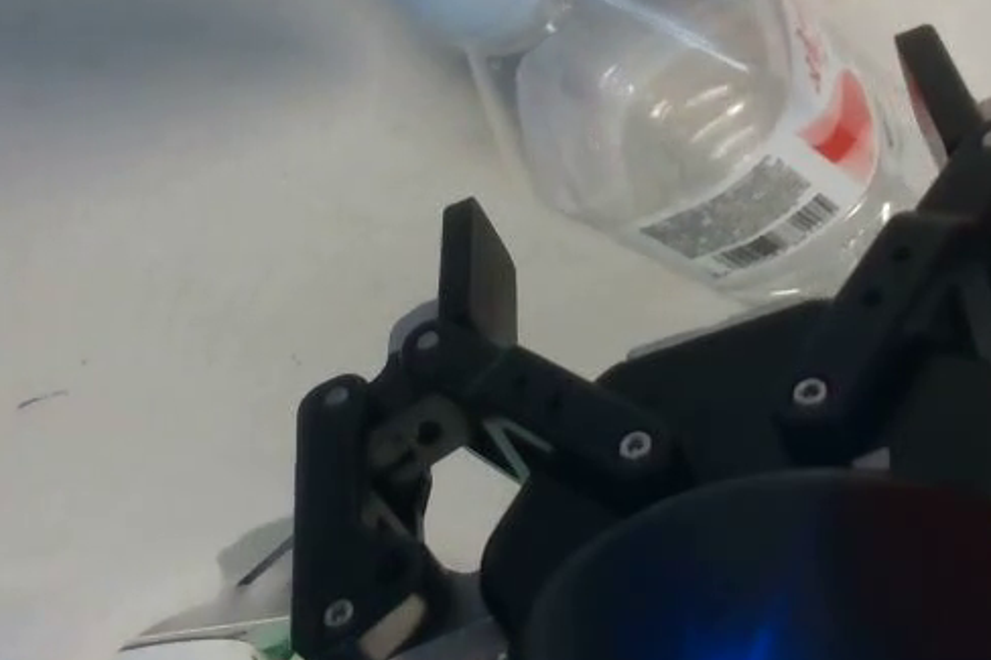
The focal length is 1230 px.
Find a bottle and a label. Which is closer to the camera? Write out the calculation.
Bottle: at (675, 106), depth ≈ 23.3 cm
Label: at (809, 173), depth ≈ 26.1 cm
Depths: 23.3 < 26.1
Closer to the camera: bottle
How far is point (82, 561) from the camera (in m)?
0.511
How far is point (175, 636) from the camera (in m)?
0.601
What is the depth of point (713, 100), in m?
0.235
